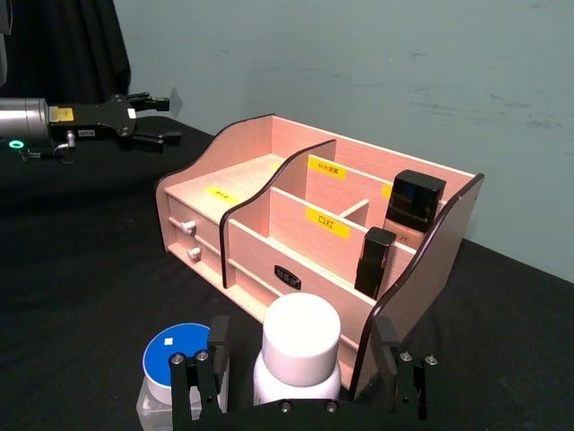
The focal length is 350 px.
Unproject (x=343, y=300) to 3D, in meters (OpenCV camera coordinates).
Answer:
(0.044, 0.062, 0.260)

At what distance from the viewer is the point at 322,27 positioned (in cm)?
53.5

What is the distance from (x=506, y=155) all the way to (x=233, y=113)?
0.521 metres

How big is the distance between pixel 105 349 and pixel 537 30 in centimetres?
52.7

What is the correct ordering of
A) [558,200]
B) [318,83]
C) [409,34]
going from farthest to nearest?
1. [318,83]
2. [409,34]
3. [558,200]

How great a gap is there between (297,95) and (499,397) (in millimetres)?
510

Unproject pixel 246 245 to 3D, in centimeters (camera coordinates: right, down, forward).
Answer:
(-3.5, 2.7, 32.5)

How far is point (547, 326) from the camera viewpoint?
349 mm

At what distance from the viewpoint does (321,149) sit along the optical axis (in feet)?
1.321

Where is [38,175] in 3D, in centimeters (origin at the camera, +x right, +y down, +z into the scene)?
(-42.0, -6.8, 59.6)

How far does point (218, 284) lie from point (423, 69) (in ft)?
1.221

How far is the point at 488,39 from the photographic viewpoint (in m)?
0.397

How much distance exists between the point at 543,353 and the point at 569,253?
0.159 meters

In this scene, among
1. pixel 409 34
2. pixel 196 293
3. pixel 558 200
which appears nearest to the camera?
pixel 196 293

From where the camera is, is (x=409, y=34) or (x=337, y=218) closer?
(x=337, y=218)

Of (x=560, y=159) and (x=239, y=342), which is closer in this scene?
(x=239, y=342)

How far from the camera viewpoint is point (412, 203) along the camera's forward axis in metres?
0.291

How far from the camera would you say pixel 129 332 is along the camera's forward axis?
32.5 centimetres

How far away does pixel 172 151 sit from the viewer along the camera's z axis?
28.60 inches

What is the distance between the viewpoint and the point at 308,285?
0.925 feet

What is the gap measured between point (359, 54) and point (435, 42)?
0.365 feet

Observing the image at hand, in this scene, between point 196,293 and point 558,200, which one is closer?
point 196,293

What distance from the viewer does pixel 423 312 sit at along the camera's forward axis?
1.168 ft
